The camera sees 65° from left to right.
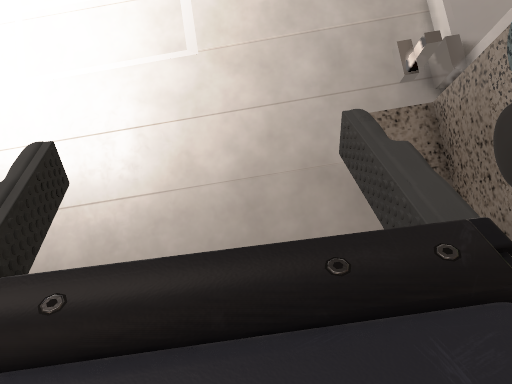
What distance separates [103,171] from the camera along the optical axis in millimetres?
1251

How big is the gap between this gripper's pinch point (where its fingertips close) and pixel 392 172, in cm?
7.5

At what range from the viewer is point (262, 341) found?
0.201 ft

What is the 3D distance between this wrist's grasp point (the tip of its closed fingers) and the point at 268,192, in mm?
1050

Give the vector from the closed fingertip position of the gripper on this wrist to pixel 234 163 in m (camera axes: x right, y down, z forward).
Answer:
(-0.045, -0.069, 1.069)

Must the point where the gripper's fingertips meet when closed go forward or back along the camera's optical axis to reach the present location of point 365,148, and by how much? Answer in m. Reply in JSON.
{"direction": "back", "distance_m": 0.023}

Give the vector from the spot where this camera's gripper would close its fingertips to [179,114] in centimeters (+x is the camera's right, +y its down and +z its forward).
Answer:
(-22.0, -22.6, 110.4)

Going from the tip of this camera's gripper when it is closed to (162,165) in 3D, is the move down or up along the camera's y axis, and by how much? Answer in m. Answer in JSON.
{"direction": "up", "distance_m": 0.064}

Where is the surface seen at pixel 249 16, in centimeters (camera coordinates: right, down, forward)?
(-2.1, -56.9, 130.5)

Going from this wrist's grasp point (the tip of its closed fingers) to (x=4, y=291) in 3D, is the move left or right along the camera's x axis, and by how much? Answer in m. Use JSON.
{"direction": "left", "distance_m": 0.025}

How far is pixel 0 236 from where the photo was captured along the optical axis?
0.11 metres

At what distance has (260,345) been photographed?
6.0 centimetres

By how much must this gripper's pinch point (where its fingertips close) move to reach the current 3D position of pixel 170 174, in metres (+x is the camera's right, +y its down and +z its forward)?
(-0.242, -0.036, 1.075)

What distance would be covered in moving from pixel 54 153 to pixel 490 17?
53.27 inches

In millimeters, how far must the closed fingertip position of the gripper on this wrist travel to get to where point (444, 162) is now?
538

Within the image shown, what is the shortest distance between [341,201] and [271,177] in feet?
0.72

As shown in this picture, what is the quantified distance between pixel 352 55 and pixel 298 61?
0.557ft

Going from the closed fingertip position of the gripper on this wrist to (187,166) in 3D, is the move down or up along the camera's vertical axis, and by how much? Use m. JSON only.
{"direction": "up", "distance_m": 0.060}

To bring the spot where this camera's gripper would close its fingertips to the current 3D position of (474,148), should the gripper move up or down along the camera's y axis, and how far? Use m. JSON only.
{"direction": "up", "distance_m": 0.038}

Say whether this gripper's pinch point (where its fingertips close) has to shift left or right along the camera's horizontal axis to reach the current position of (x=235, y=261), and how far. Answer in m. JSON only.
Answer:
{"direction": "right", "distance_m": 0.017}
